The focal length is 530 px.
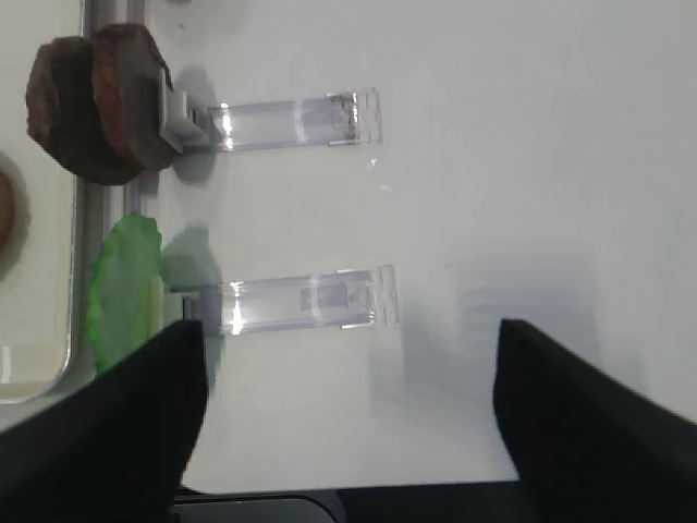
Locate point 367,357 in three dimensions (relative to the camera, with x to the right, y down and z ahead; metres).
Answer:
(0.010, 0.073, 0.341)

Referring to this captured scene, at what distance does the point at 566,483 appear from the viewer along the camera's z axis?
0.088 m

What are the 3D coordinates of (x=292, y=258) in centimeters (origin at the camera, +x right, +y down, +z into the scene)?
(-4.0, 0.9, 35.6)

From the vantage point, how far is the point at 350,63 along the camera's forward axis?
14.90 inches

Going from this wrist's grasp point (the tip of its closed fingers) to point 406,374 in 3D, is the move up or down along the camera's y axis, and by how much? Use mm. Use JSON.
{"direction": "down", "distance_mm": 57}

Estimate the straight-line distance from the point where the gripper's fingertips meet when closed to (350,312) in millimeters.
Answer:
225

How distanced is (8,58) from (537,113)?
0.383m

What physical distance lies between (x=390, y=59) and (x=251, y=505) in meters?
0.310

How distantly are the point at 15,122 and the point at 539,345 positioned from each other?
0.409 m

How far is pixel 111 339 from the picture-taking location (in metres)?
0.250

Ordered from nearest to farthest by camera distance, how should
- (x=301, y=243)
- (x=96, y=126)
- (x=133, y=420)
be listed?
1. (x=133, y=420)
2. (x=96, y=126)
3. (x=301, y=243)

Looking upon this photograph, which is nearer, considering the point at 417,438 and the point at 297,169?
the point at 417,438

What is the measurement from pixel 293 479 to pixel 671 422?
292mm

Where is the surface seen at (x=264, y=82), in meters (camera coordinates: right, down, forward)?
(-0.062, -0.116, 0.379)

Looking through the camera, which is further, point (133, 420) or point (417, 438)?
point (417, 438)

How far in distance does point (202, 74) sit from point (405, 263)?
0.650 ft

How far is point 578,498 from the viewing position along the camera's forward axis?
83 millimetres

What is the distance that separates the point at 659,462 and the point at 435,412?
0.280 m

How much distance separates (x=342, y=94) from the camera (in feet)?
1.229

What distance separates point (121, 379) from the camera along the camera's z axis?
9.0cm

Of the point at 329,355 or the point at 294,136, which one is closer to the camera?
the point at 329,355

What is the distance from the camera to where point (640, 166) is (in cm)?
35.6

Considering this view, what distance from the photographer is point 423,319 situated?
344 mm

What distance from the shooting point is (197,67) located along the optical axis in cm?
38.3

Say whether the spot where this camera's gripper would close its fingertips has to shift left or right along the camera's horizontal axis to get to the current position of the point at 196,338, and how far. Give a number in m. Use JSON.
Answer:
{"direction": "left", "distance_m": 0.033}

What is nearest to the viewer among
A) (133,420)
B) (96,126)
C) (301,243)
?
(133,420)

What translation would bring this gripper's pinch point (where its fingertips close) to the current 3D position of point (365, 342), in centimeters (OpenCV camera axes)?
(0.9, 3.8, 22.1)
